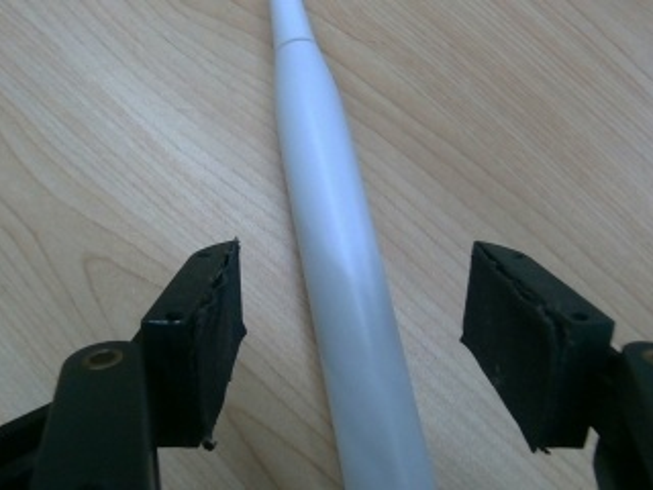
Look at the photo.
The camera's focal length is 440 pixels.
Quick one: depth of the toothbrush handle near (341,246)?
Its depth is about 5.4 in.
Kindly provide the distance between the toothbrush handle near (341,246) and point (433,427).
Straight line: 2.6 in.
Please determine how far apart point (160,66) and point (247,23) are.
Best guess: 1.5 in.
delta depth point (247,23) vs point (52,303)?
1.4 in.
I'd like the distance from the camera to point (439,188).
It's roughly 6.5 in from the lens.
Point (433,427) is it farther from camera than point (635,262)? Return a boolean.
false
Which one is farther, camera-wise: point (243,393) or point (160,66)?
Point (160,66) is deeper.
